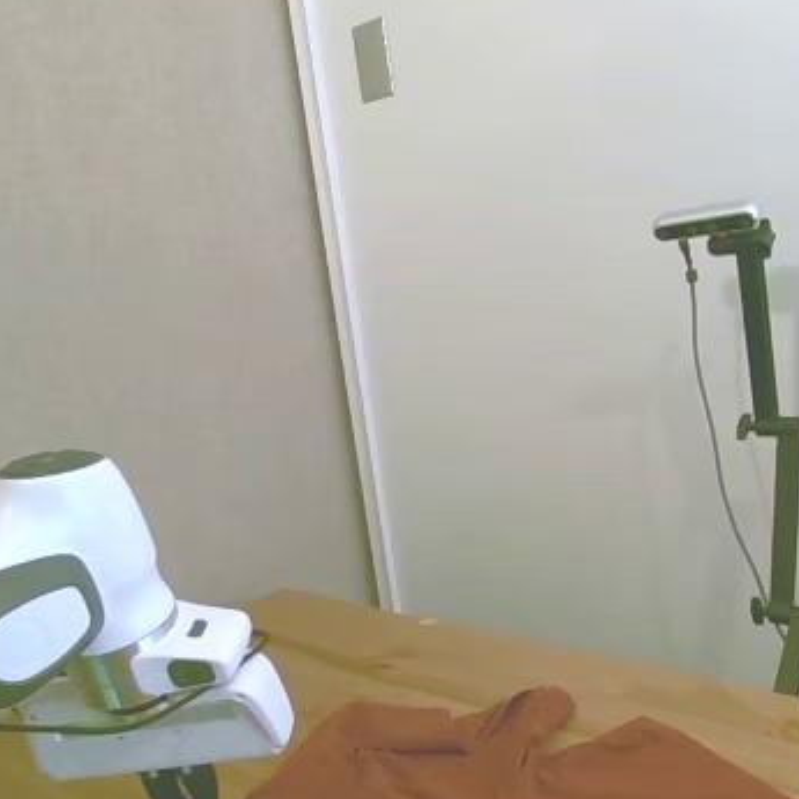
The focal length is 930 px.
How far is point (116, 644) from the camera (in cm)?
63.0
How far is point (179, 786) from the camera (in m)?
0.73
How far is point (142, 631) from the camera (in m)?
0.64
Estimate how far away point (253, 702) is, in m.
0.66
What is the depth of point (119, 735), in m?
0.69
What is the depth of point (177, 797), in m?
0.72
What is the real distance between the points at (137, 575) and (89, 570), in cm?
4.3
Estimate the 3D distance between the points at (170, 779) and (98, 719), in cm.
7.5
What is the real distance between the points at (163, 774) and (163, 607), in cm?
15.0
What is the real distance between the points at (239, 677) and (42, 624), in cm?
14.9
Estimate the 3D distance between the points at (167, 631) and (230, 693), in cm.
6.3
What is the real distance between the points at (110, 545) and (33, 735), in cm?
19.2
